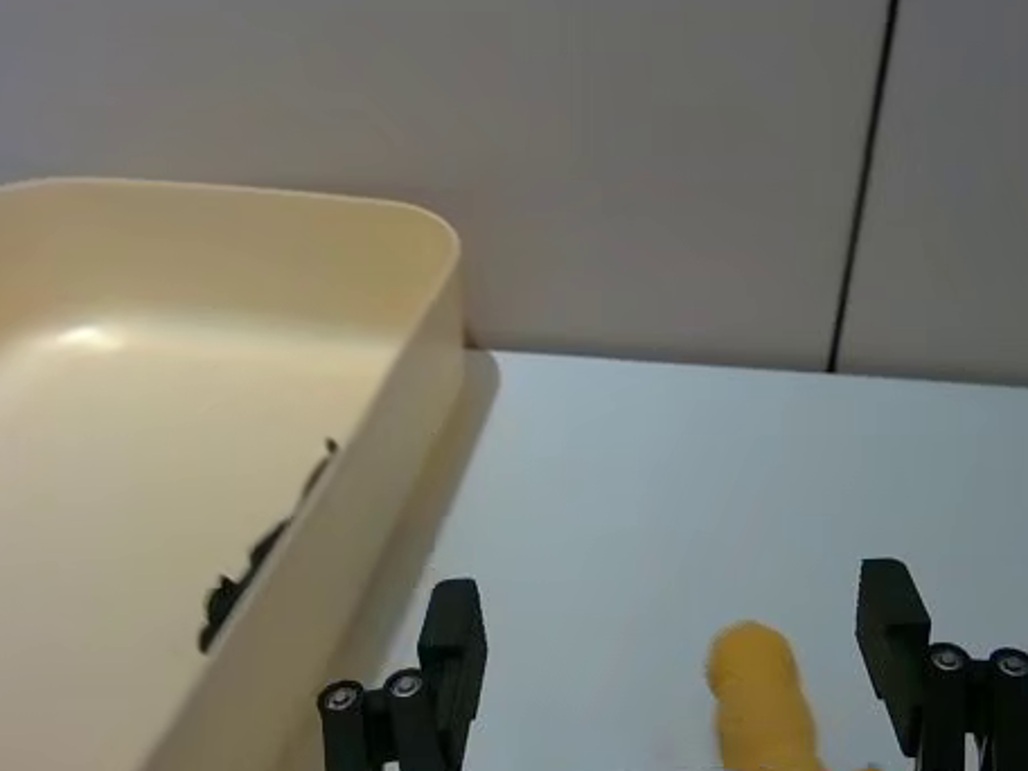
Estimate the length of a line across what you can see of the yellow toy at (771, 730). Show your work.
Actual size ≈ 2.8 cm
Edge pixels: (724, 764), (809, 704)
Size in pixels = √((809 − 724)² + (764 − 704)²) = 104 px
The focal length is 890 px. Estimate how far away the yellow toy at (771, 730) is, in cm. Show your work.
Distance = focal length × actual size ÷ size in pixels = 890 × 2.8 ÷ 104 = 24.0 cm
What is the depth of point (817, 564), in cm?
34.9
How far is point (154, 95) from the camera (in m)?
0.383
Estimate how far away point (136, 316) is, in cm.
44.4
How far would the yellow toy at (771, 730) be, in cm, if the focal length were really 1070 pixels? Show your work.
Distance = focal length × actual size ÷ size in pixels = 1070 × 2.8 ÷ 104 = 28.8 cm
